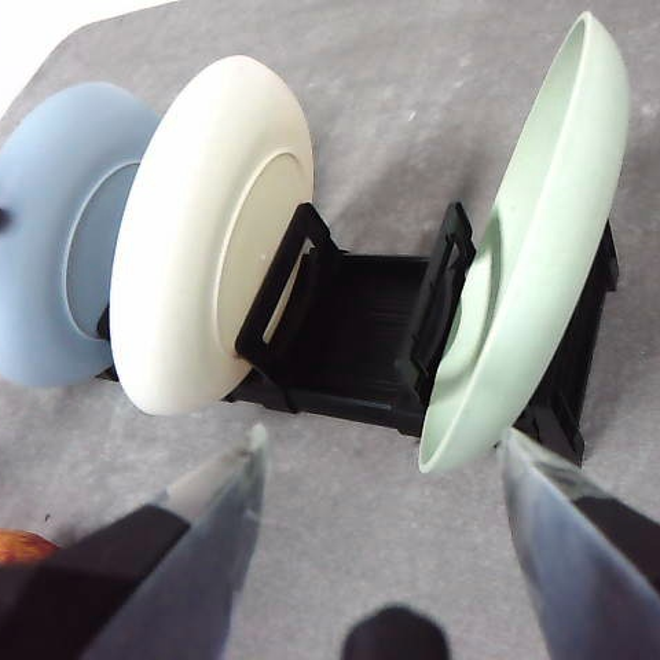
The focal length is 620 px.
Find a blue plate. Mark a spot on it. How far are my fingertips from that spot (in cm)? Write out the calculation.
Where the fingertips would meet: at (385, 447), depth ≈ 13.4 cm
Blue plate: at (62, 172), depth ≈ 33.4 cm
Forward = object depth − fingertip depth = 33.4 − 13.4 = 20.0 cm
Right of the fingertips ≈ -17.4 cm
Down from the fingertips ≈ -11.0 cm
Total distance = √(forward² + right² + down²) = √(20.0² + (-17.4)² + (-11.0)²) = 28.7 cm
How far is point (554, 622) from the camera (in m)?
0.10
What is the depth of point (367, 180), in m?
0.48
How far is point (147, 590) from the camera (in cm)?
7.8
